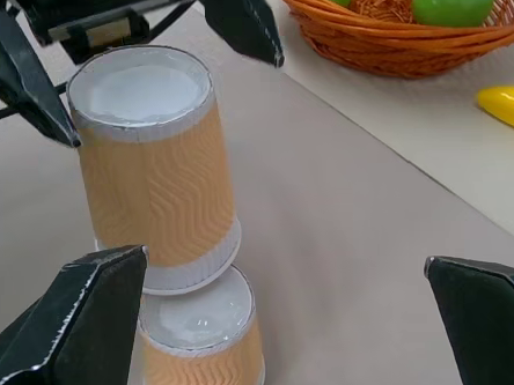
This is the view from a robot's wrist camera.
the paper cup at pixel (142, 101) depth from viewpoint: 15.4 centimetres
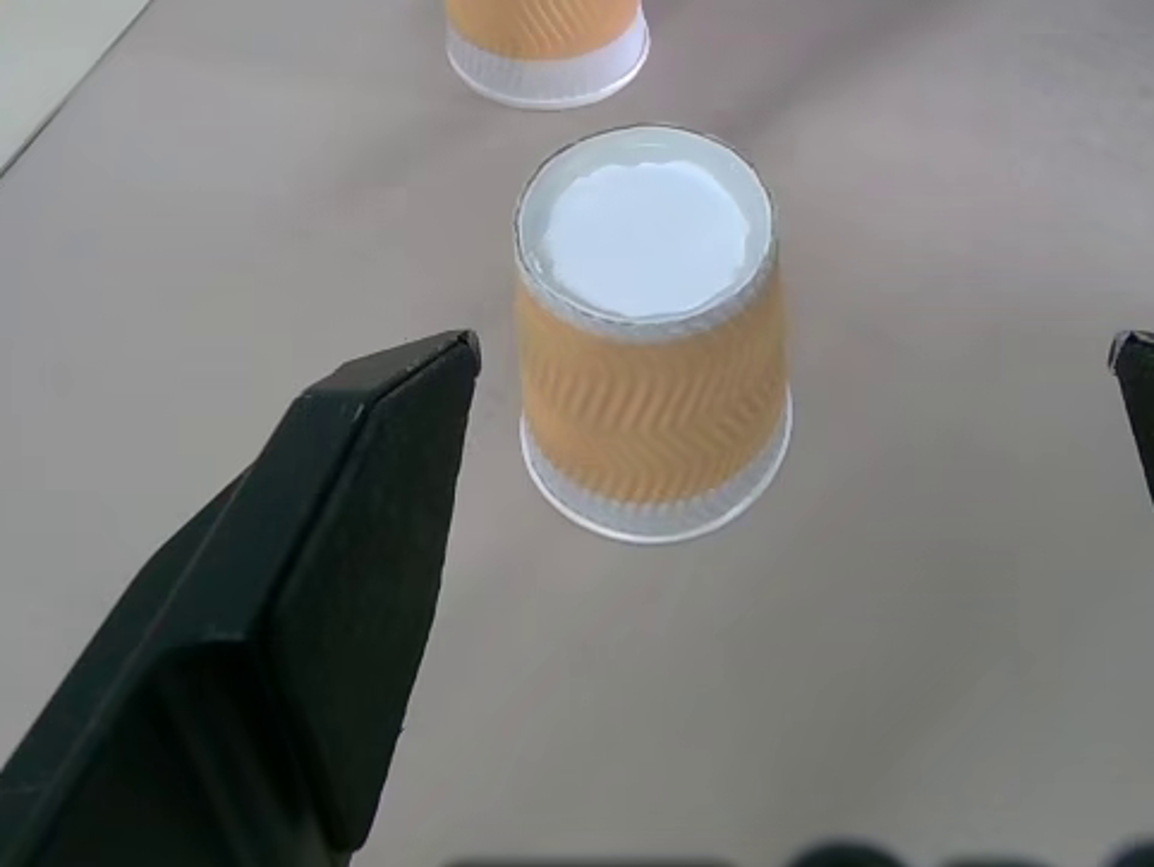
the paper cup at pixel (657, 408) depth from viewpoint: 19.5 centimetres
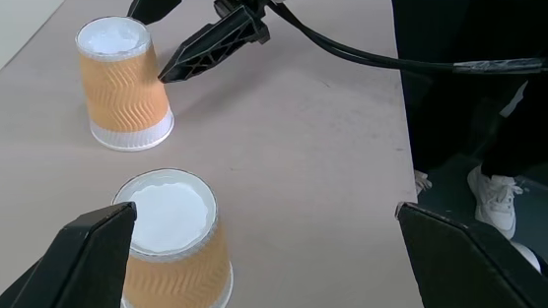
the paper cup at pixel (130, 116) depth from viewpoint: 29.9 centimetres
